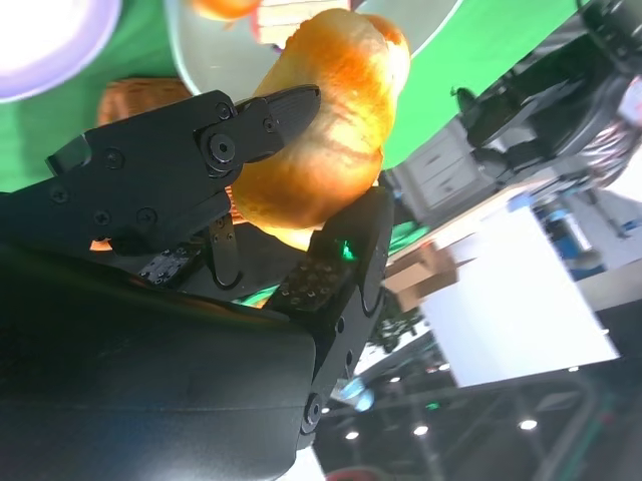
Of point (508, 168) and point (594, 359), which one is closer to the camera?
point (508, 168)

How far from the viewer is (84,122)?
340mm

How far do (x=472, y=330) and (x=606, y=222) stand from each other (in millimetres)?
1775

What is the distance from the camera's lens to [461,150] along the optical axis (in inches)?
81.91

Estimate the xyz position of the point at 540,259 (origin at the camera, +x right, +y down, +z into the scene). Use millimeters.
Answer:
(1175, 108, 2125)

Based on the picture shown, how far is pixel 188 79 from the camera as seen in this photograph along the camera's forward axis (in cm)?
22.0

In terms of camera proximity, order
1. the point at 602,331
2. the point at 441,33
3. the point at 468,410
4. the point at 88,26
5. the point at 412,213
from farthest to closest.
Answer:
the point at 468,410
the point at 602,331
the point at 412,213
the point at 441,33
the point at 88,26

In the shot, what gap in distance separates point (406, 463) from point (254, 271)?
12.687ft

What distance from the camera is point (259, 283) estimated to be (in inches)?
39.90

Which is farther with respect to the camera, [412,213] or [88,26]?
[412,213]

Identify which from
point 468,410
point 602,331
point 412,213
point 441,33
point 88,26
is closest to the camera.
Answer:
point 88,26

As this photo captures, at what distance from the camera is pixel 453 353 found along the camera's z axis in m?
2.677

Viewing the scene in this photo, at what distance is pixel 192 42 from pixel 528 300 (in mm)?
2405

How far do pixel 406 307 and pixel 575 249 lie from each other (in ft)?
3.649

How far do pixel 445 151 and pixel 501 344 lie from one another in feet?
4.098

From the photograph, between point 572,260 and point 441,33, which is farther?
point 572,260

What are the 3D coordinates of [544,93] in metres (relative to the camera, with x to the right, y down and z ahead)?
(0.149, -0.100, 0.263)

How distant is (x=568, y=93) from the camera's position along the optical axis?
27.4cm

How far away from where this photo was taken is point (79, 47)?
255 millimetres

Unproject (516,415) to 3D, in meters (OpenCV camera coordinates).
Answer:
(1.867, 1.731, 3.794)

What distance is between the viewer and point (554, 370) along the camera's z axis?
7.350 ft

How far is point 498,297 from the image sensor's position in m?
2.349

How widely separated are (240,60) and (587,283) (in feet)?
14.968
